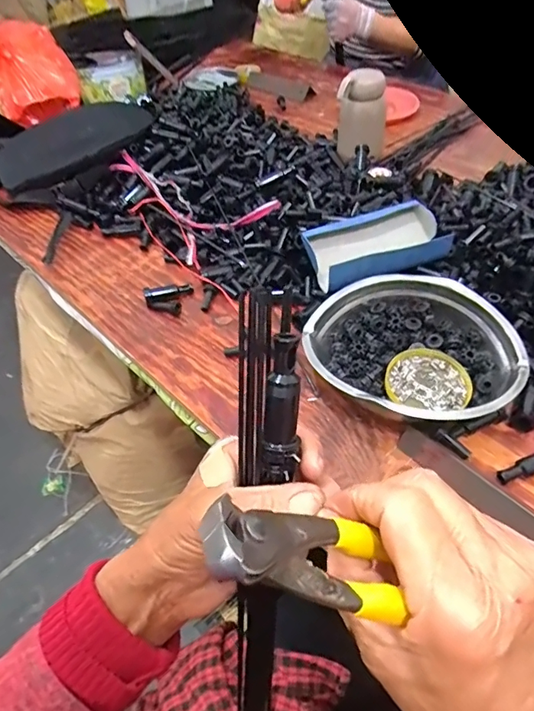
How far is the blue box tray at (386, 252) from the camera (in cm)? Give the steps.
Opposite edges: (316, 277), (453, 235)
Real size ~ 17.8 cm
Apparent size = sqrt((453 - 316)**2 + (277 - 235)**2) = 143 px
Focal length ~ 470 px
Distance = focal length * real size / apparent size = 470 * 17.8 / 143 = 58.5 cm
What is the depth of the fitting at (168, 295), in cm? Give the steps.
Opposite edges: (143, 296), (193, 290)
Real size ~ 6.8 cm
Apparent size = sqrt((193 - 143)**2 + (296 - 290)**2) = 50 px
Distance = focal length * real size / apparent size = 470 * 6.8 / 50 = 63.9 cm
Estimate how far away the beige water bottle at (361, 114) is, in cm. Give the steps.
Opposite edges: (352, 70), (351, 159)
Real size ~ 15.5 cm
Apparent size = sqrt((352 - 351)**2 + (159 - 70)**2) = 89 px
Distance = focal length * real size / apparent size = 470 * 15.5 / 89 = 81.9 cm
